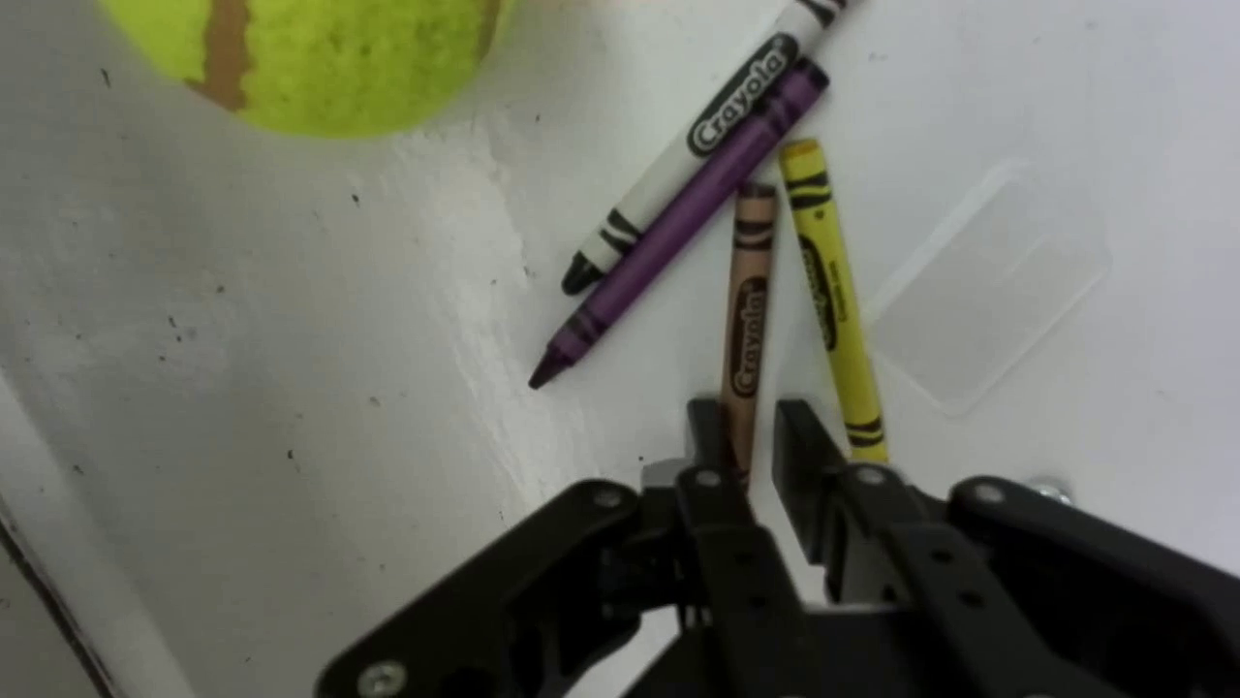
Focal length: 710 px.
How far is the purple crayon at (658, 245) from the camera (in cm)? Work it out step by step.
Physical span: about 9.0 cm
Edges: (532, 387), (818, 67)
Span in pixels = sqrt((818 - 532)^2 + (387 - 67)^2) = 429 px
Depth = focal length * physical span / span in pixels = 710 * 9.0 / 429 = 14.9 cm
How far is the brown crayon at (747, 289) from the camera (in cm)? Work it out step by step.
Physical span: about 6.0 cm
Edges: (732, 448), (758, 183)
Span in pixels = sqrt((758 - 732)^2 + (448 - 183)^2) = 266 px
Depth = focal length * physical span / span in pixels = 710 * 6.0 / 266 = 16.0 cm
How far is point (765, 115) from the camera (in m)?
0.143
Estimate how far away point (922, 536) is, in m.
0.102
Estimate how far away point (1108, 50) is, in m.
0.146
